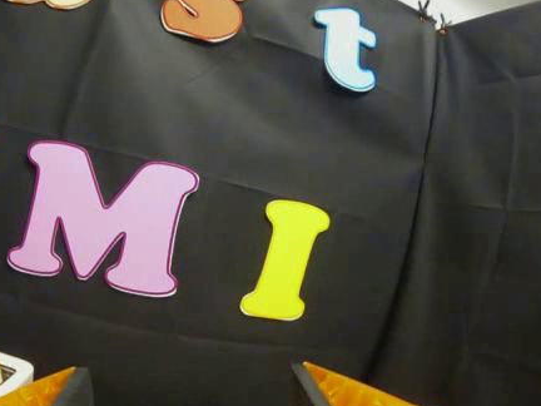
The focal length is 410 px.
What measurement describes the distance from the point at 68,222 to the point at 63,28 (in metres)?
0.50

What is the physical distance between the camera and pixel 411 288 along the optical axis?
988 mm

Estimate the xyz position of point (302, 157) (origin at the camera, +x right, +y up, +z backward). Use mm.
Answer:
(77, 120, -933)

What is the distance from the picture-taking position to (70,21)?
738mm

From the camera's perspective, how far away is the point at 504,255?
828mm

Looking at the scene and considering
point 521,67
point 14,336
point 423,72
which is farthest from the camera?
point 423,72

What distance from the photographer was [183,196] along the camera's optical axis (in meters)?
0.82

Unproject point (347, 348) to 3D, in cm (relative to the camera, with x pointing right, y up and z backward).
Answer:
(21.4, -42.5, -97.3)

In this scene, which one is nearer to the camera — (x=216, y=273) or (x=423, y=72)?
(x=216, y=273)

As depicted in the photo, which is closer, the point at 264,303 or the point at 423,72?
the point at 264,303

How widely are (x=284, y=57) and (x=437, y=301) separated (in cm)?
78.3

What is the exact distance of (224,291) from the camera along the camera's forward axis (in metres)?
0.85

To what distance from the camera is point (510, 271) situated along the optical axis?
80.1 cm

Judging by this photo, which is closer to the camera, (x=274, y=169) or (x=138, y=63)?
(x=138, y=63)

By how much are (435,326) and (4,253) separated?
1012 mm

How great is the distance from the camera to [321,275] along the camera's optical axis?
3.089 feet

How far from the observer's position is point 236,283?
860 millimetres

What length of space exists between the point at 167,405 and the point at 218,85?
0.84 meters

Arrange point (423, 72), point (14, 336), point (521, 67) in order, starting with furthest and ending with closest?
point (423, 72)
point (521, 67)
point (14, 336)

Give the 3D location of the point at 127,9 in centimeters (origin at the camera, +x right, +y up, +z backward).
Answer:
(-31.0, 50.8, -78.1)

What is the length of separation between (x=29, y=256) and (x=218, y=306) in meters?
0.42

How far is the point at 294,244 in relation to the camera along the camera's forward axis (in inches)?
36.16

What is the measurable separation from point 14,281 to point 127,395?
1.244 ft
